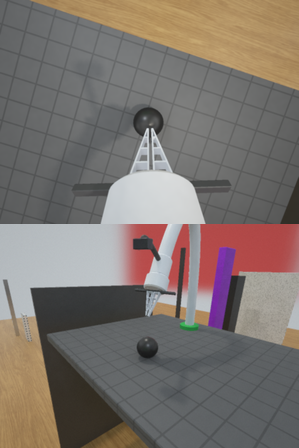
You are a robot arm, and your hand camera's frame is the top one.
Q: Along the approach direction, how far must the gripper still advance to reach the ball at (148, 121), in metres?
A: 0.061 m.
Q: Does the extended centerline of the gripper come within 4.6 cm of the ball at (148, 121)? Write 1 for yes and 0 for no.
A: 1
